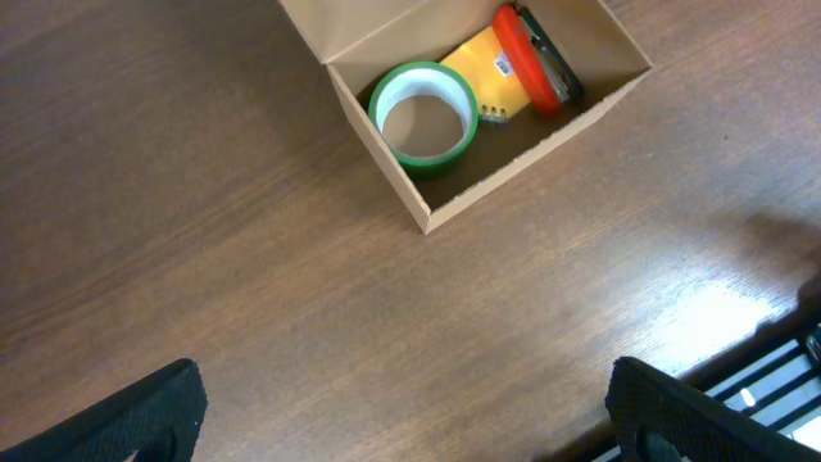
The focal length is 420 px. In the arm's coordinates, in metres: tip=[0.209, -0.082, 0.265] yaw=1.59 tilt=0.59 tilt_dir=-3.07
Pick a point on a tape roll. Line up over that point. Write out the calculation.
Tape roll: pixel (417, 78)
Spot straight below the gripper: (419, 312)
Error right in the image ≈ -0.003 m
Error up in the image ≈ 0.199 m
Image right, in the arm's axes = (cos(yaw), sin(yaw)) = (cos(1.59), sin(1.59)) = (-0.019, 1.000)
Image up, in the arm's axes = (-sin(yaw), cos(yaw)) = (-1.000, -0.019)
Move = error right × image right + error up × image up = -0.003 × (-0.019, 1.000) + 0.199 × (-1.000, -0.019) = (-0.199, -0.007) m
Target = tip + move = (0.209, -0.082) + (-0.199, -0.007) = (0.010, -0.089) m
Distance to move = √((-0.199)² + (-0.007)²) = 0.199 m
Lined up before the move (within 0.02 m)? 0.199 ≥ 0.02, so no
